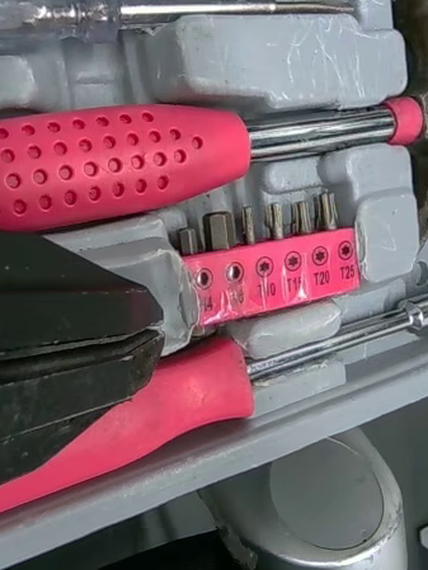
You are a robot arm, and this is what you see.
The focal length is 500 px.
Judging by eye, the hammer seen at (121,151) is 93 millimeters from the camera.
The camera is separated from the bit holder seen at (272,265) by 111 millimeters.
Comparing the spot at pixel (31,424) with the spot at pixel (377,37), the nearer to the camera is the spot at pixel (31,424).
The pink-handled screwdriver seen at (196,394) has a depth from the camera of 102 millimeters.
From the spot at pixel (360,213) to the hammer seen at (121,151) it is 58 millimeters.
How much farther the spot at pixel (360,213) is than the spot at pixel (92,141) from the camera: 27 millimeters.
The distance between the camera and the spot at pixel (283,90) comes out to 105 millimeters.
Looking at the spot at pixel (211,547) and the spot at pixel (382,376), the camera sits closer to the spot at pixel (382,376).
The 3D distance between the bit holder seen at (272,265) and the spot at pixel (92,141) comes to 47 millimeters.
